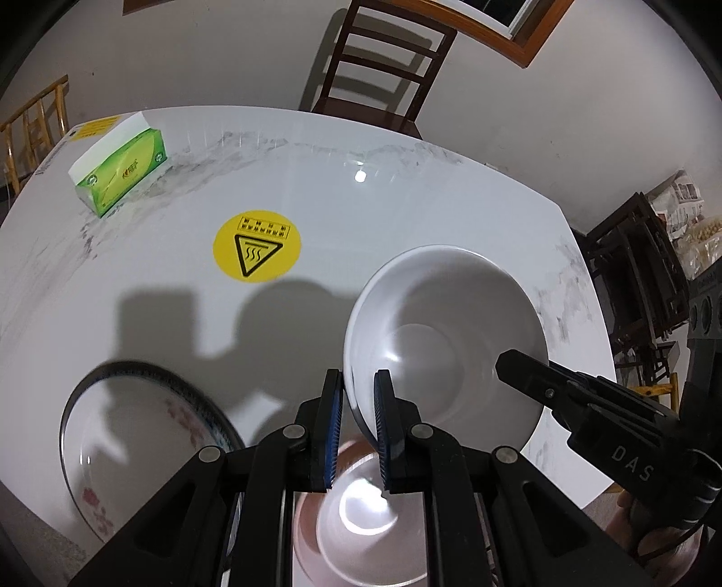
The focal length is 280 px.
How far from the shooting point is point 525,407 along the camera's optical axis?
0.126 metres

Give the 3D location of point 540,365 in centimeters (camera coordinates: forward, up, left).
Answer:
(11.7, -3.0, -9.1)

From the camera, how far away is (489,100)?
31.93 inches

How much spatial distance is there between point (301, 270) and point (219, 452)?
0.235 m

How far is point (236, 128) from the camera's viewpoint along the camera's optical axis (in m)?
0.355

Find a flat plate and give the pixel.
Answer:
(136, 452)

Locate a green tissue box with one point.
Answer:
(120, 174)

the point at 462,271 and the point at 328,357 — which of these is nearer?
the point at 462,271

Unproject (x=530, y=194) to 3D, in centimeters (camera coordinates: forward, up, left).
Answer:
(54.7, 27.5, -41.8)

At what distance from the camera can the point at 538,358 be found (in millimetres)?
133

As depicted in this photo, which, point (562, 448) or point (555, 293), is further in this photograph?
point (555, 293)

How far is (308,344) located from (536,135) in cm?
140.2

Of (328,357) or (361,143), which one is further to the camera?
(361,143)

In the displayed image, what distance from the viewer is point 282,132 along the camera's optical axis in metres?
0.376

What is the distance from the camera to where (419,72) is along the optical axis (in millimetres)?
735

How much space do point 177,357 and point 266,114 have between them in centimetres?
42.9

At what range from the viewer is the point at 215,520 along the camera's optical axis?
45mm

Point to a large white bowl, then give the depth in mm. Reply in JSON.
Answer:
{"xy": [451, 343], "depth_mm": 172}

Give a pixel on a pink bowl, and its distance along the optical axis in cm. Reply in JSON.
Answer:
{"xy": [361, 519], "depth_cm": 18.1}

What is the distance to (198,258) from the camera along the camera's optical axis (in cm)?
25.6

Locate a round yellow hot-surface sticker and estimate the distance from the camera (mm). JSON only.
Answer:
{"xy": [256, 246], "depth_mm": 281}

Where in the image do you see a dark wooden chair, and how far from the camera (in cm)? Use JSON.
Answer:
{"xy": [375, 77], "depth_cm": 76.2}

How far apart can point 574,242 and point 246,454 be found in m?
0.769
